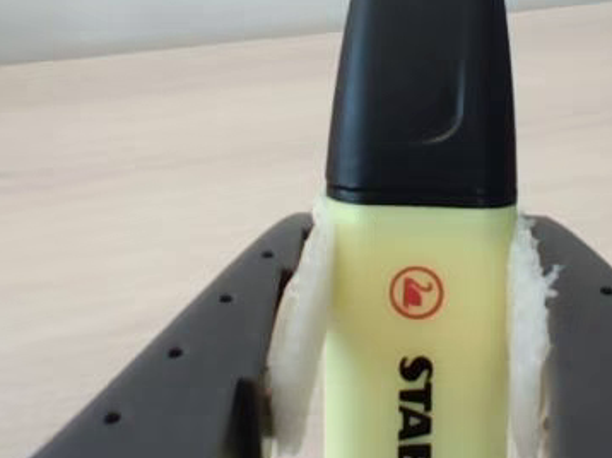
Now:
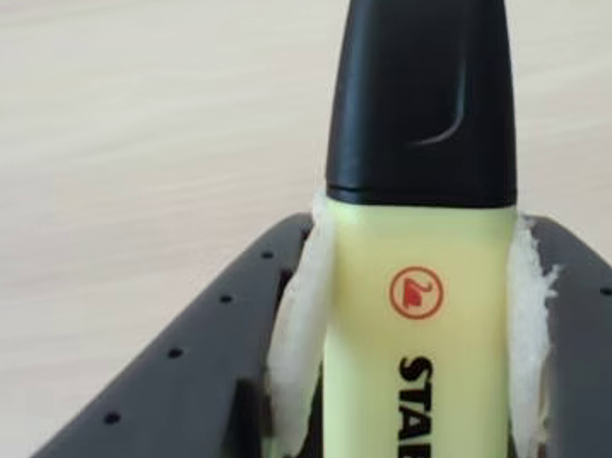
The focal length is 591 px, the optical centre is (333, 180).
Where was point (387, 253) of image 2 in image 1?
moved
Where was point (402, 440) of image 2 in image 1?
moved
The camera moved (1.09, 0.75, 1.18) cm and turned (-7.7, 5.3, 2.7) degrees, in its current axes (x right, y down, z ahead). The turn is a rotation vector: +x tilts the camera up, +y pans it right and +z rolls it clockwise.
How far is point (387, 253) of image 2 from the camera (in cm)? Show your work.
Match in image 1: it moved, so can't triangulate
Depth ≈ 10.6 cm
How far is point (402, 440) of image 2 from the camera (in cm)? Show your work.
Match in image 1: it moved, so can't triangulate
Depth ≈ 11.0 cm
